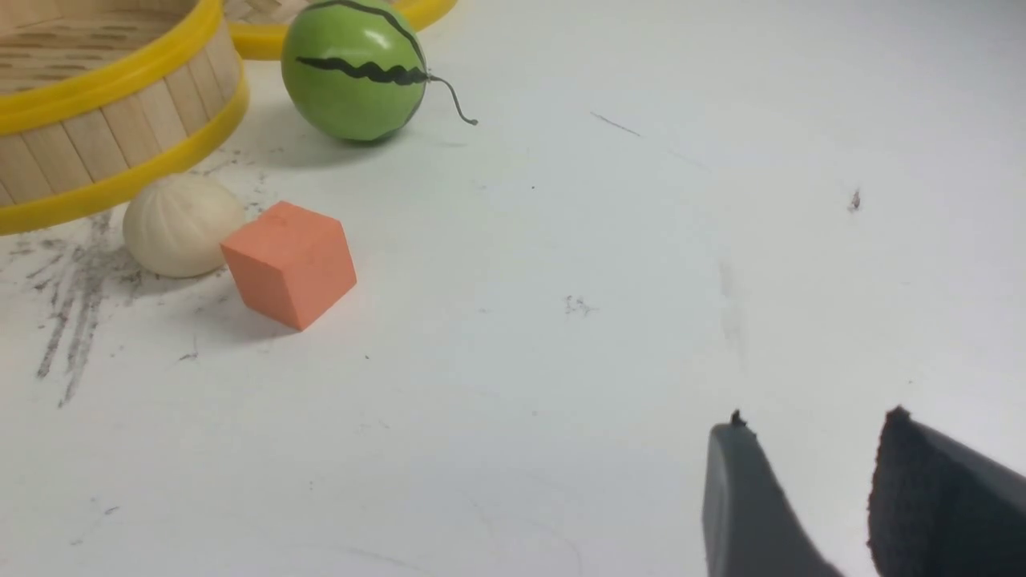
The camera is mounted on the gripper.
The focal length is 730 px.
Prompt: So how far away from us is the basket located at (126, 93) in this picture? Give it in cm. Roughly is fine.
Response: The depth is 36 cm.

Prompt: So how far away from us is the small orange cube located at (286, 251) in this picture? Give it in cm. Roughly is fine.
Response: The depth is 29 cm.

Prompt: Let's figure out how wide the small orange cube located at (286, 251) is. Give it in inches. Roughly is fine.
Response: Something like 2 in.

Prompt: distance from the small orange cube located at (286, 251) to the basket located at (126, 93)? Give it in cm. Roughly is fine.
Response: Roughly 15 cm.

